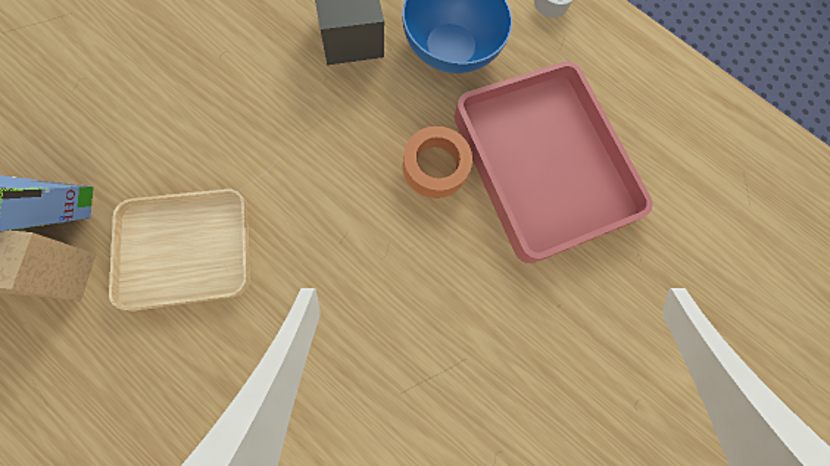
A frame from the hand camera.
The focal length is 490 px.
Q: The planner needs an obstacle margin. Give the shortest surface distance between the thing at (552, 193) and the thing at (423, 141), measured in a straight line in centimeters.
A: 0.4
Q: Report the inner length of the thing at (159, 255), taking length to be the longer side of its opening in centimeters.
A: 8.0
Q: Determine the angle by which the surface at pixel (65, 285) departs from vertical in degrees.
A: 0
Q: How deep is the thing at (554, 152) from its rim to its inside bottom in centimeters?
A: 1.6
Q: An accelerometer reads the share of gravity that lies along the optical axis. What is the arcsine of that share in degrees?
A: 76
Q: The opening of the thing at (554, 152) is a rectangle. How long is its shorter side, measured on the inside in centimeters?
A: 9.8
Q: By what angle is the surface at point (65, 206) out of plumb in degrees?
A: 0
